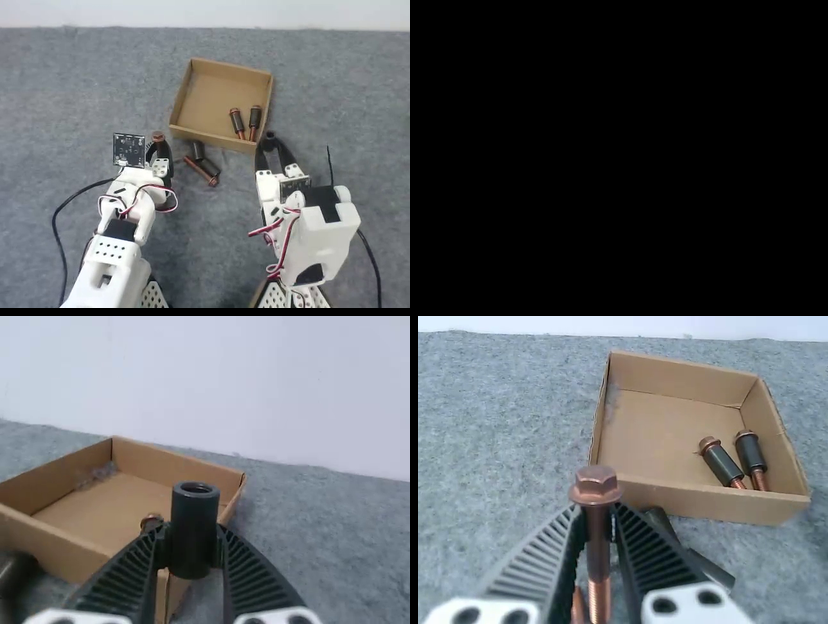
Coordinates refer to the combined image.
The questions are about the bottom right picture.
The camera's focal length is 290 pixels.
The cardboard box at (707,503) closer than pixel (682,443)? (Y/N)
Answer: Y
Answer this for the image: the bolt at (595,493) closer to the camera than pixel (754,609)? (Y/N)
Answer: Y
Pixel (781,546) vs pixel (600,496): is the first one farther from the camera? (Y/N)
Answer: Y
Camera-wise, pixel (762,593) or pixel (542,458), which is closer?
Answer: pixel (762,593)
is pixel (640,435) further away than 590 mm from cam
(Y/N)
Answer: N
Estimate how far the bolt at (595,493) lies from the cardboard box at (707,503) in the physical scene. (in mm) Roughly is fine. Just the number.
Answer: 129
